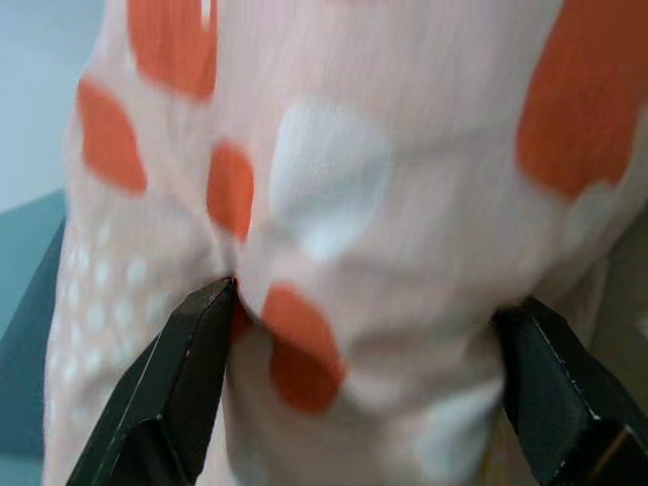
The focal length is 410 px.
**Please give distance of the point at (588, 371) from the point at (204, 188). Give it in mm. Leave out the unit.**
85

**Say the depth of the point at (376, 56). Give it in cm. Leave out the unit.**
6.1

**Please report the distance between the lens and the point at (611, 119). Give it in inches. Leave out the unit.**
2.5

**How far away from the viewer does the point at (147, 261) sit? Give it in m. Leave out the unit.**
0.108

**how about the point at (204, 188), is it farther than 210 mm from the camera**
No

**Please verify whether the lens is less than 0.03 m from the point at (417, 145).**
No

